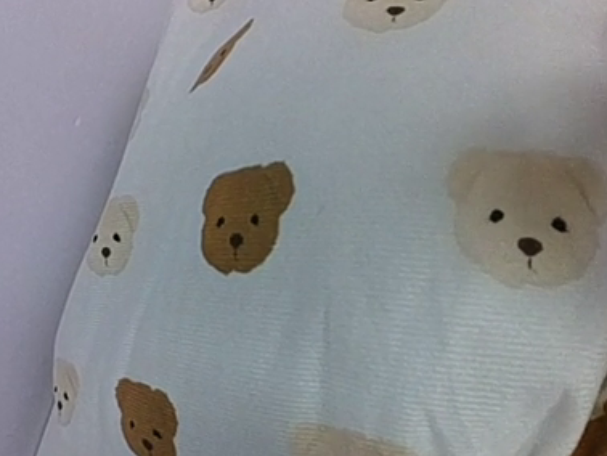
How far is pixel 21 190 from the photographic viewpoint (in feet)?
1.53

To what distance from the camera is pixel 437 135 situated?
0.456 feet

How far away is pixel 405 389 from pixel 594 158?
7.1 cm

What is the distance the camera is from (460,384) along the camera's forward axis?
0.383 ft

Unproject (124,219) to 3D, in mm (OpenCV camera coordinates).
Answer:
(-75, -4, 221)

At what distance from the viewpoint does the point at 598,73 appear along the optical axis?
0.12 metres

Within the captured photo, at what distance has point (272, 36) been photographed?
0.644 ft

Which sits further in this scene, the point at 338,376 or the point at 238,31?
the point at 238,31

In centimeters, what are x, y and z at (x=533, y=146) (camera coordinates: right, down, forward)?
(5.5, -2.0, 12.4)

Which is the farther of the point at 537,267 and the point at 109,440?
the point at 109,440

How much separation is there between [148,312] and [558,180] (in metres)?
0.14

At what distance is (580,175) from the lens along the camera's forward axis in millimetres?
116

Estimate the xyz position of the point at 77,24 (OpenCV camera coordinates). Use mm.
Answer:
(-222, -204, 486)

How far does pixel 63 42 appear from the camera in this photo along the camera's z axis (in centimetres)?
47.7

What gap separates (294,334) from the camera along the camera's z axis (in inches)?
5.81

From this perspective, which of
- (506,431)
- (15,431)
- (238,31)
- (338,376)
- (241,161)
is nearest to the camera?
(506,431)

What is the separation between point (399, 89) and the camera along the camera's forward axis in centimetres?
15.1

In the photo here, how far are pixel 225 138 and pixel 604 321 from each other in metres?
0.14

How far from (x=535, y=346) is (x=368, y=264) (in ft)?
0.16

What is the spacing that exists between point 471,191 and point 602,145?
0.04m

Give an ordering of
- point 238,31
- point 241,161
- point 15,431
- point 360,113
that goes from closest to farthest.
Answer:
point 360,113
point 241,161
point 238,31
point 15,431

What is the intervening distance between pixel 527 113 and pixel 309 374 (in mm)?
88
